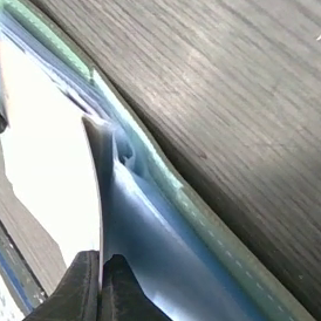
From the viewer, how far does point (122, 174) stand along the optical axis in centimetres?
13.4

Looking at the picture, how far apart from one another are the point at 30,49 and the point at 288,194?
0.098 m

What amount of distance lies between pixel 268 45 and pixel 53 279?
0.781 ft

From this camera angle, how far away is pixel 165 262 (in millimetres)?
127

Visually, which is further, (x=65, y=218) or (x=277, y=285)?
(x=65, y=218)

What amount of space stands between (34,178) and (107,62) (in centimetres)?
8.3

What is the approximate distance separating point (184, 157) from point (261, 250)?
0.090 ft

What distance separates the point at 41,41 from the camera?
15.3cm

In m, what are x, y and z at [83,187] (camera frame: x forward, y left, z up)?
(0.161, 0.025, -0.009)

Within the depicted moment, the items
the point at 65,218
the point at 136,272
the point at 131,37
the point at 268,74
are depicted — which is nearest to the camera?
the point at 268,74

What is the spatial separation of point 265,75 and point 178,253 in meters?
0.051

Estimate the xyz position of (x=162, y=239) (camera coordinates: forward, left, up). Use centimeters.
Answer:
(12.6, 0.0, -2.0)

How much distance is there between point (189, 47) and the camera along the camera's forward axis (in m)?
0.103

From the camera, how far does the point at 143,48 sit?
116 millimetres

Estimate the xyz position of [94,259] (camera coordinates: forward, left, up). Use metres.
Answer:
(0.130, 0.017, -0.026)

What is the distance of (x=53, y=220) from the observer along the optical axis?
0.661 ft

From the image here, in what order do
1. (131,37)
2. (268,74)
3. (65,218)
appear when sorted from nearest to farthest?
(268,74) < (131,37) < (65,218)

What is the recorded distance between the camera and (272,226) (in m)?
0.103

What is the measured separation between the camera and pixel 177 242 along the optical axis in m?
0.122

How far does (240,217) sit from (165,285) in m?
0.031

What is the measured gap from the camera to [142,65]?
11.9 cm

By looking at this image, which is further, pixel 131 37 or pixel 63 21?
pixel 63 21
